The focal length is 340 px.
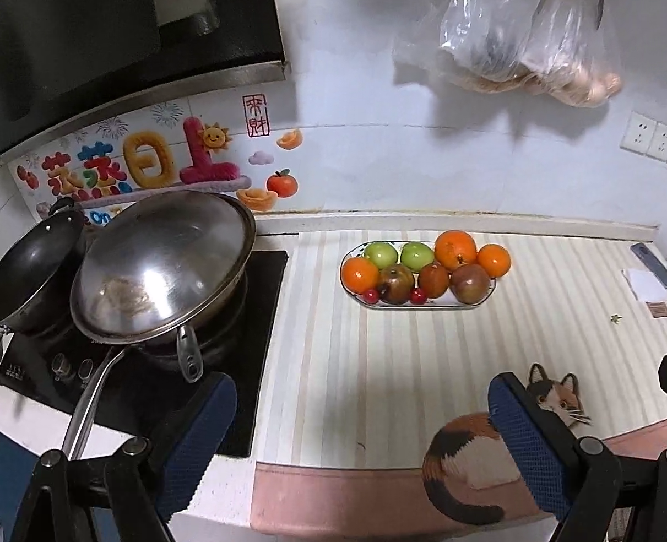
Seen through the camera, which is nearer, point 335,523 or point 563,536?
point 563,536

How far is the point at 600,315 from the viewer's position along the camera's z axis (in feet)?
1.62

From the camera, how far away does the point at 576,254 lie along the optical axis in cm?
61.1

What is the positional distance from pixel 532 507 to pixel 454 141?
59.7 centimetres

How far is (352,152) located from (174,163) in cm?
35.7

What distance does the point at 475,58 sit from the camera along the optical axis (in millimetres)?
327

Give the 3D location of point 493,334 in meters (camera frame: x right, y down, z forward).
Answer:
(0.259, 0.103, 0.498)

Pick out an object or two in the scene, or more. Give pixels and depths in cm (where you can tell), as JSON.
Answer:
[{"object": "smaller orange", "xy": [493, 260], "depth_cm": 52.1}, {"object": "striped mat", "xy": [413, 363], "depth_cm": 47.9}, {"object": "dark pan", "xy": [30, 275]}, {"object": "steel wok", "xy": [159, 264], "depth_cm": 40.1}]

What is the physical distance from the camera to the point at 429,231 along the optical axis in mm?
683

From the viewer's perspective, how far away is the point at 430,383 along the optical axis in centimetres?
45.2

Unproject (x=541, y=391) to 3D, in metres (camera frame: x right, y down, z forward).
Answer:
(0.311, 0.183, 0.415)

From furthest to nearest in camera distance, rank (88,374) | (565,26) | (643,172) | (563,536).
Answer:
(643,172), (88,374), (565,26), (563,536)

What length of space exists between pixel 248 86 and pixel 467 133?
388mm

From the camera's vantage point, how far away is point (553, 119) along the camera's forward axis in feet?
1.57

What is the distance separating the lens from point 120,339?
1.146ft

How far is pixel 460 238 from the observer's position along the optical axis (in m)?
0.55

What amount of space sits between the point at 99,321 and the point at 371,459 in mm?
398

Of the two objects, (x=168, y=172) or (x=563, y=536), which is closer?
(x=563, y=536)
